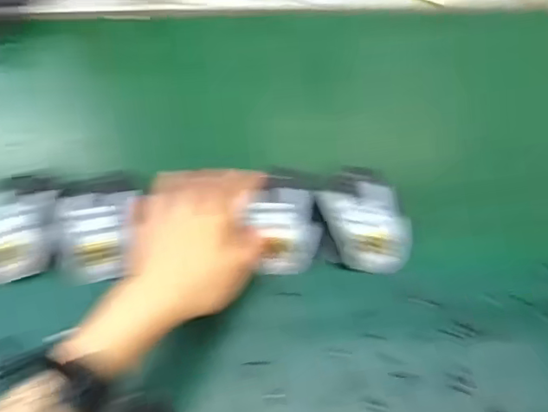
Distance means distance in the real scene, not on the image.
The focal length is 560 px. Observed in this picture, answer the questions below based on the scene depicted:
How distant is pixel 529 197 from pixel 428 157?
0.547 ft

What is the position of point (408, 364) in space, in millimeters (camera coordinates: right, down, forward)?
(108, 126, 429)

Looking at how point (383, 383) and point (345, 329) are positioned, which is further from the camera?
point (345, 329)

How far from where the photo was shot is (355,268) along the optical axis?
0.488 m

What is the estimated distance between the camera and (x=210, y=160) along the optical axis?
3.037 feet

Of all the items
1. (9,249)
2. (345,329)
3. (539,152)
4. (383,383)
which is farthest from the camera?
(539,152)

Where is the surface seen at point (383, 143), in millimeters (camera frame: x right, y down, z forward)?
(164, -92, 808)

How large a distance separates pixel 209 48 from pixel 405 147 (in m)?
0.338

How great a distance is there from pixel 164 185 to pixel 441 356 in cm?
28.6

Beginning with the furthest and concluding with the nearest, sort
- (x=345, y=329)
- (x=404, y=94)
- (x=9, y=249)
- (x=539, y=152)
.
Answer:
(x=404, y=94) → (x=539, y=152) → (x=9, y=249) → (x=345, y=329)

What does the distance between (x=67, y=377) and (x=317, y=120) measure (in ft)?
1.926

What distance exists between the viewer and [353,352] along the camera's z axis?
44.6cm

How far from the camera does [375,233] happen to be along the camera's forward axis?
482mm

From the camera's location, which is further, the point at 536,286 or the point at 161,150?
the point at 161,150

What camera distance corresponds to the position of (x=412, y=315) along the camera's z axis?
0.458 m

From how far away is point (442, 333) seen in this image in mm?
442

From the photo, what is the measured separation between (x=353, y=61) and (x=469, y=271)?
346mm

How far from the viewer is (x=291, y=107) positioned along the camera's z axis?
0.880m

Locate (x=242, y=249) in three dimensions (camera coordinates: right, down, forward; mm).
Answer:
(-23, 36, 468)

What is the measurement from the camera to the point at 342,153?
33.58 inches

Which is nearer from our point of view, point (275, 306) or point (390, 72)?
point (275, 306)

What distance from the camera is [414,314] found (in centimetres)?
45.8

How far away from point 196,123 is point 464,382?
627 millimetres
